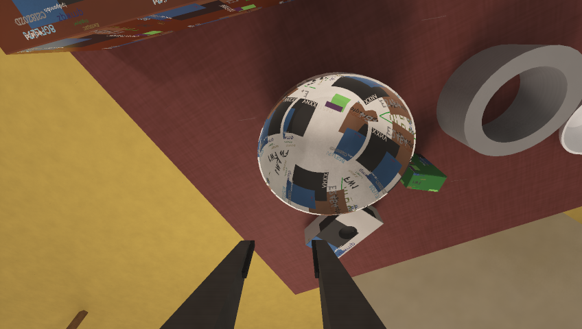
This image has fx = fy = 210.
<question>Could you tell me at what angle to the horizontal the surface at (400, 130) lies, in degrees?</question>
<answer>About 81°</answer>
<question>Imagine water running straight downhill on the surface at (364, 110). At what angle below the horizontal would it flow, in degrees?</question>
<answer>About 49°</answer>
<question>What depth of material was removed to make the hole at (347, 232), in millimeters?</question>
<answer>About 10 millimeters</answer>
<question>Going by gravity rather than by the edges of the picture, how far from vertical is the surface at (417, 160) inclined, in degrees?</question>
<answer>About 0°</answer>
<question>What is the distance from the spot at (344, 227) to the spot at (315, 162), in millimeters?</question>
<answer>About 120 millimeters</answer>
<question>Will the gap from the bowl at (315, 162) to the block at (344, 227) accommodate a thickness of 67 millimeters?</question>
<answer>No</answer>
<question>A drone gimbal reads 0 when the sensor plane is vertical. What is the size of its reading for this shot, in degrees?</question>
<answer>About 60°</answer>
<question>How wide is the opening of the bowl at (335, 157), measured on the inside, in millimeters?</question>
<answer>About 144 millimeters</answer>
